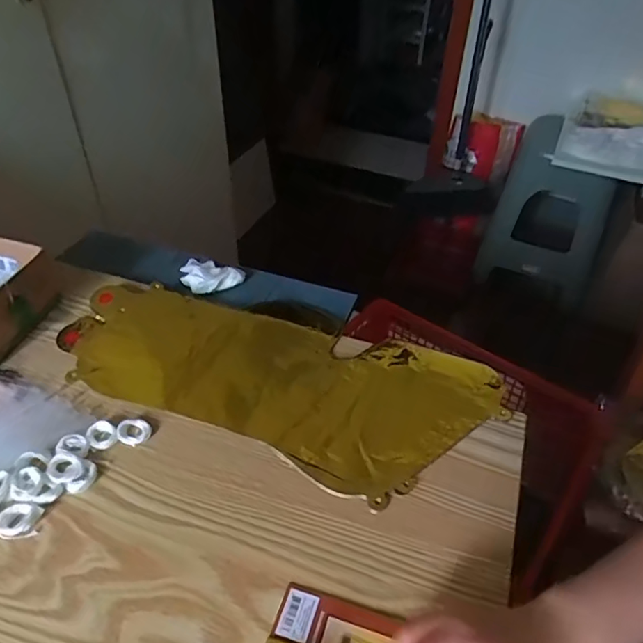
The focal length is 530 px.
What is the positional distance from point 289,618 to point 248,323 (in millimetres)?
303

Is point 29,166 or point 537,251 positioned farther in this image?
point 537,251

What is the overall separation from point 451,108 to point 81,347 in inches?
65.12

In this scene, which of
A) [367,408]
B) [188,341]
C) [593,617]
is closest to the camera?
[593,617]

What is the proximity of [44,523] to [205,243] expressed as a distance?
1.376 metres

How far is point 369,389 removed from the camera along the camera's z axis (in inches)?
20.78

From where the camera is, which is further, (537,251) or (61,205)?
(537,251)

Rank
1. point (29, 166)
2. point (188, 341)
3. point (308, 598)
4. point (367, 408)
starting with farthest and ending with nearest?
1. point (29, 166)
2. point (188, 341)
3. point (367, 408)
4. point (308, 598)

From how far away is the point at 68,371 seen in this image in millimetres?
546

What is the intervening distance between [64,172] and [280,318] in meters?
0.531

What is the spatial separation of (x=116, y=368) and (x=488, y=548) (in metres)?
0.389

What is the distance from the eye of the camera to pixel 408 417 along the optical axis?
507mm

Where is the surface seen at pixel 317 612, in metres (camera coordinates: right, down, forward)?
(-0.003, 0.209, 0.380)

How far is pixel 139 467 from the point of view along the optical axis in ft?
1.526

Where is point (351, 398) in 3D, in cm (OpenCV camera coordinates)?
(2.9, 7.5, 51.9)

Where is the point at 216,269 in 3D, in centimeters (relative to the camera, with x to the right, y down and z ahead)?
(-13.3, -6.6, 67.2)

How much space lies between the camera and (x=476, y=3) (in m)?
1.199

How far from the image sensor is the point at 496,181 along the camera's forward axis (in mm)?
2284

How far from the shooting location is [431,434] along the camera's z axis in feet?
1.616

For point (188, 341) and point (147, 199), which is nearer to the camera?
point (188, 341)

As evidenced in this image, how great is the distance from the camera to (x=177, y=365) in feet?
1.781

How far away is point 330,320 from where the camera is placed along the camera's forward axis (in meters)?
0.628

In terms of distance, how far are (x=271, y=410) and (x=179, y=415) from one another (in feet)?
0.290
